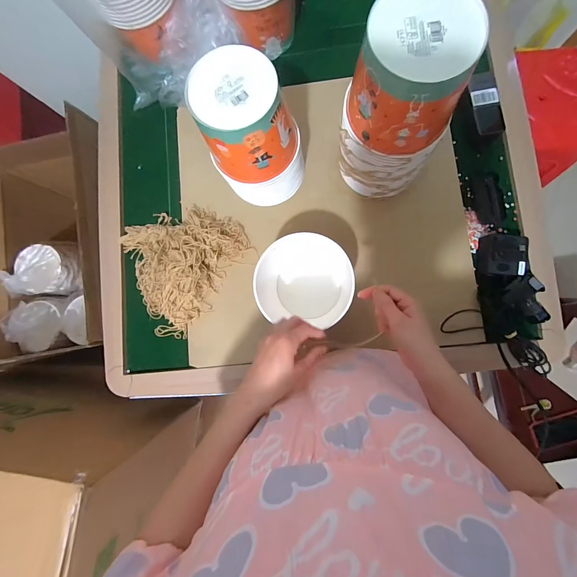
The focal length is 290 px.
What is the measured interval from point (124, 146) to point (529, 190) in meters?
0.888

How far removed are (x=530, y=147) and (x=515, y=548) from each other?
0.682 meters

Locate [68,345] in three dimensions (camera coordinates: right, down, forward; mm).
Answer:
(-744, 185, 1074)

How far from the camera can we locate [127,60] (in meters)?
0.637

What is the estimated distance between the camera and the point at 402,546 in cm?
20.1

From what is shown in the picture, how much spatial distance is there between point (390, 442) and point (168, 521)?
0.254m

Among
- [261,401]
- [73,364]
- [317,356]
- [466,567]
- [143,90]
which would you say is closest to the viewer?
[466,567]

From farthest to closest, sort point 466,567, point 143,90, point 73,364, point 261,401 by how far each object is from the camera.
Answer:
point 73,364
point 143,90
point 261,401
point 466,567

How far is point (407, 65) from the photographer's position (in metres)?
0.300

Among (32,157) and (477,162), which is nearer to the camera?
(477,162)

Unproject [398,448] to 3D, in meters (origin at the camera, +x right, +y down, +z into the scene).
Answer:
(0.102, 0.144, 0.273)

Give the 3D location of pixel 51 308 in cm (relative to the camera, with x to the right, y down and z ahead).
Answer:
(-78.4, 5.9, 104.5)

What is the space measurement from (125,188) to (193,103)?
37.5 cm

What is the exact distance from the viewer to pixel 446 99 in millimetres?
324

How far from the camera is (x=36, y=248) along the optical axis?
1.076 m

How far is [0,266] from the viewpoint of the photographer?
3.618ft

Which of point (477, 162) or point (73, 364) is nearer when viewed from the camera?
point (477, 162)

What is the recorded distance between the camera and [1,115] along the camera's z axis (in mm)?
1678

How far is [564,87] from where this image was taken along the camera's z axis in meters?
0.749

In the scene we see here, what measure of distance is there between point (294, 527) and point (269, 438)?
93mm

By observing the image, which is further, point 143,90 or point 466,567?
point 143,90

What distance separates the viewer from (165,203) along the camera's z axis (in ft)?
2.213

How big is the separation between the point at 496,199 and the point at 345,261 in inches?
14.46
